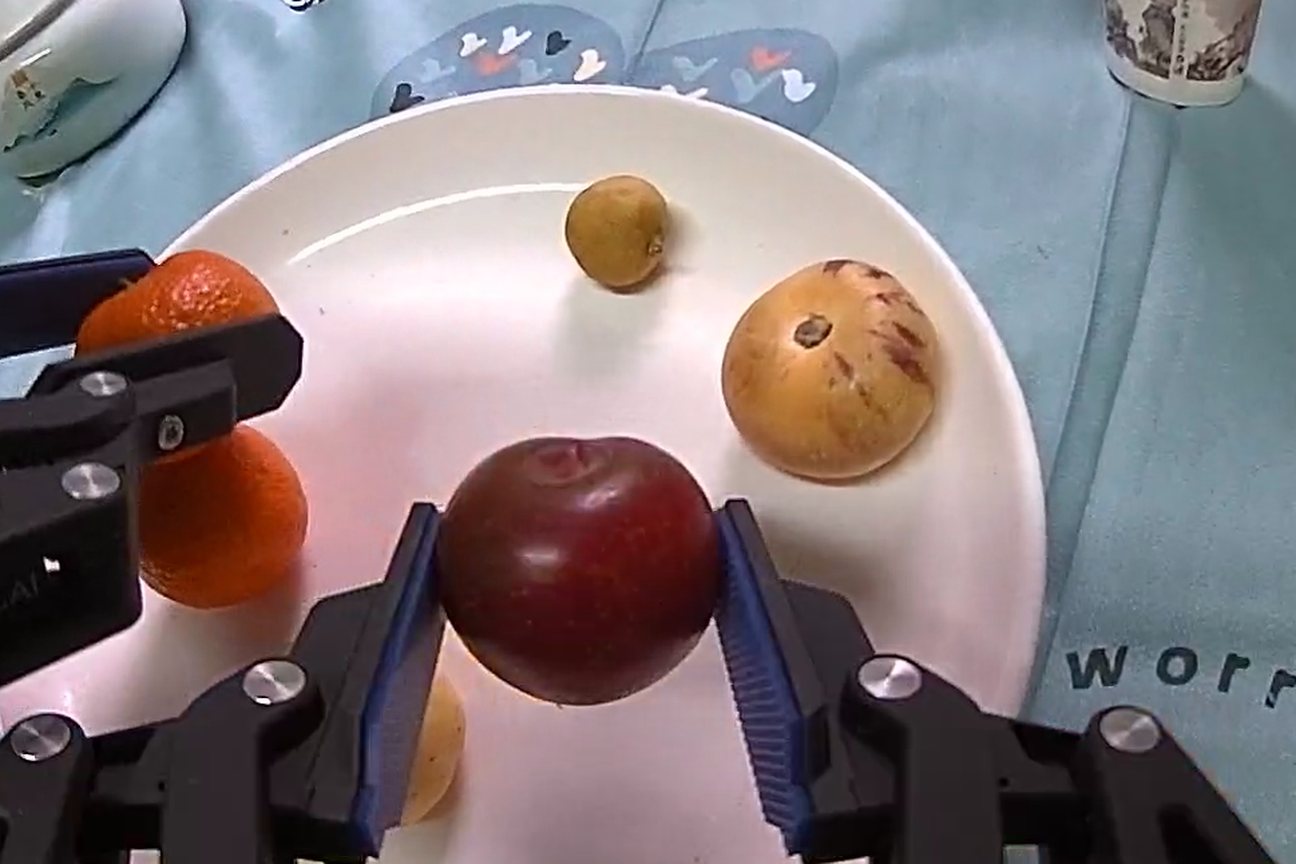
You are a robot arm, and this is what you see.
> To make space for a caption beside the dark red apple, away from the yellow fruit at x=831, y=371, should the image be padded on the left or right edge?
Left
> If pixels are streamed from the bottom row upward, does the dark red apple arrive after the yellow fruit at x=831, y=371?
No
> If this photo were rotated a full 360 degrees, would the yellow fruit at x=831, y=371 end up to the right or left of the dark red apple?
Right
> Would the dark red apple lead if the dark red apple and the yellow fruit at x=831, y=371 got reeled in toward the camera together?
Yes
> With equal real widths, which would appear wider in the image: the yellow fruit at x=831, y=371 or the dark red apple?
The dark red apple
